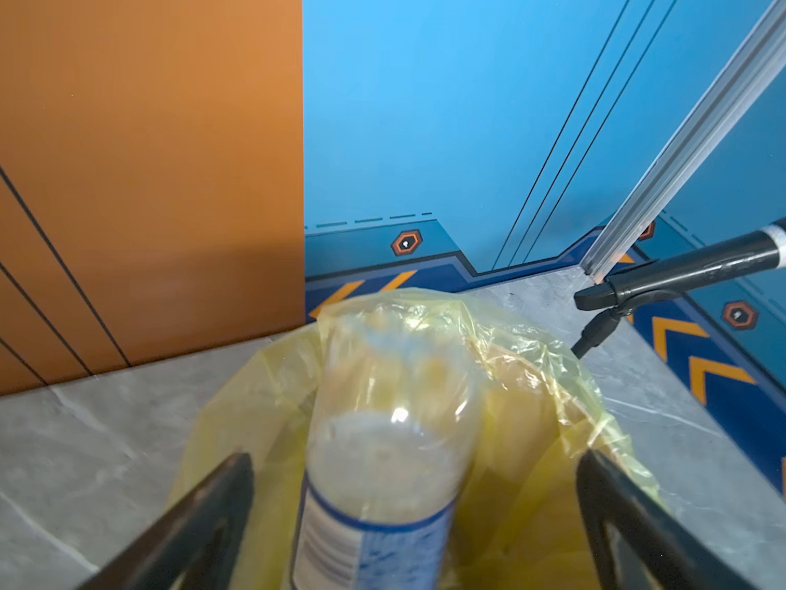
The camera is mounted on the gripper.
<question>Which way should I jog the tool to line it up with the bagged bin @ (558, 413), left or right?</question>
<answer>right</answer>
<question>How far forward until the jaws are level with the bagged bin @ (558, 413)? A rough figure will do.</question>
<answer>0.08m</answer>
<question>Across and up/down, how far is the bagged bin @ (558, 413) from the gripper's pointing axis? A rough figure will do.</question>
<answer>right: 0.08m and down: 0.07m</answer>
